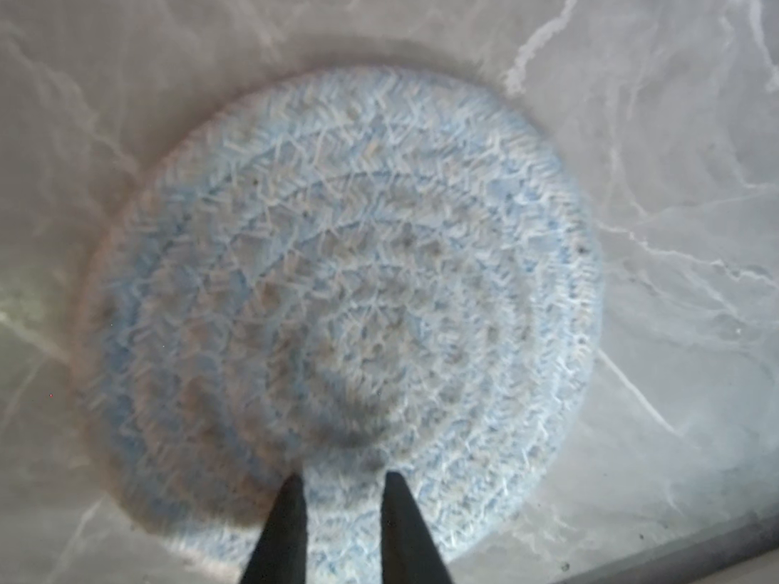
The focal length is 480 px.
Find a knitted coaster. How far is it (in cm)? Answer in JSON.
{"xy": [341, 312], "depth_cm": 8.8}
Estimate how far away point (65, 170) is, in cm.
7.5
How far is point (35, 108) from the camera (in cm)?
7.2
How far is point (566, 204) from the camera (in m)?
0.10
